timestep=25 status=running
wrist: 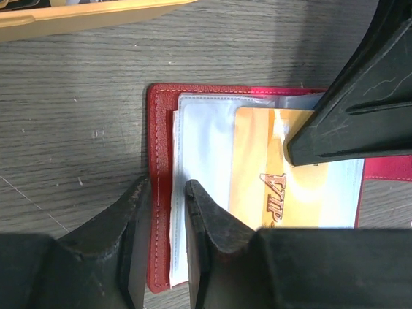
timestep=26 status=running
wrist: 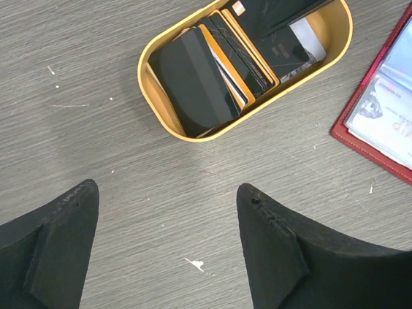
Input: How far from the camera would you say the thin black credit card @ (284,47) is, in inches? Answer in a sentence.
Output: It's 11.3 inches away.
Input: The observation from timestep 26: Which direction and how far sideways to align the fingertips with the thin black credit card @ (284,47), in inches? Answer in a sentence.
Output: That's 4.2 inches right.
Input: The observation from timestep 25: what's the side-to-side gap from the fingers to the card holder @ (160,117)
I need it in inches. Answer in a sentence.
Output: I'd say 0.1 inches left.
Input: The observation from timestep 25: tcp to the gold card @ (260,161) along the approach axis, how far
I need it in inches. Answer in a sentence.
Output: It's 0.8 inches.
